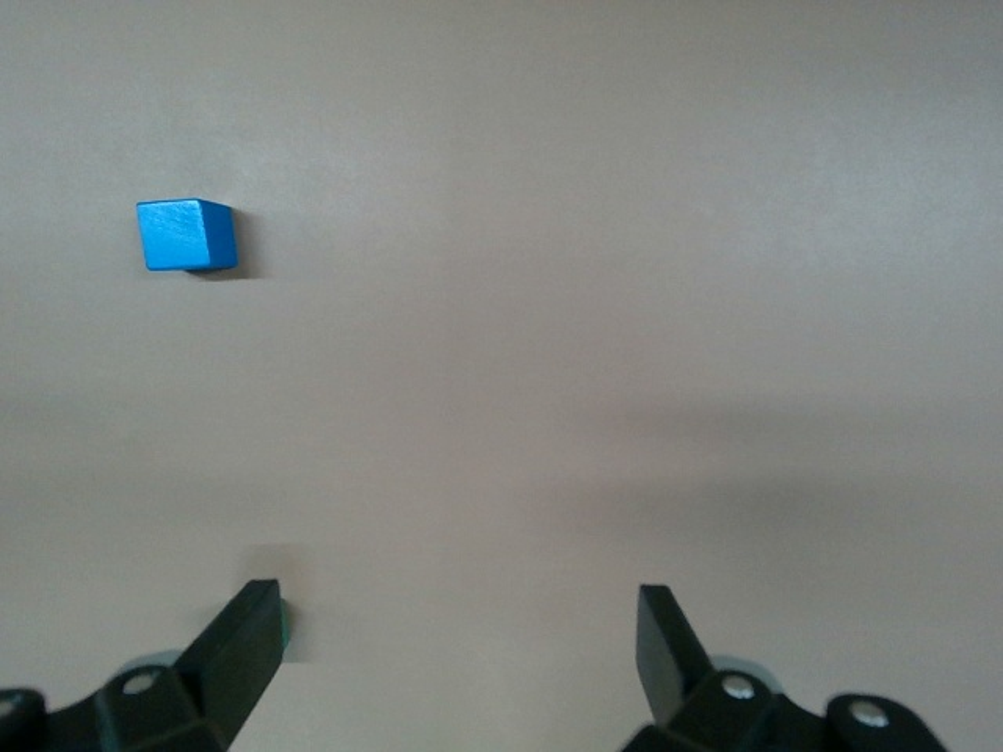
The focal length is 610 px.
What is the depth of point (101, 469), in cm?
52.7
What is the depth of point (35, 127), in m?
0.475
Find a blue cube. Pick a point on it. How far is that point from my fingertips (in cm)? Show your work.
Where the fingertips would meet: pixel (465, 599), depth ~ 16.4 cm
Blue cube: pixel (185, 234), depth ~ 44.5 cm
Ahead = object depth - fingertip depth = 44.5 - 16.4 = 28.1 cm
Right of the fingertips ~ -22.5 cm
Down from the fingertips ~ -16.6 cm
Distance = sqrt(ahead**2 + right**2 + down**2) = sqrt(28.1**2 + (-22.5)**2 + (-16.6)**2) = 39.6 cm
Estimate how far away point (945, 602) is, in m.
0.559
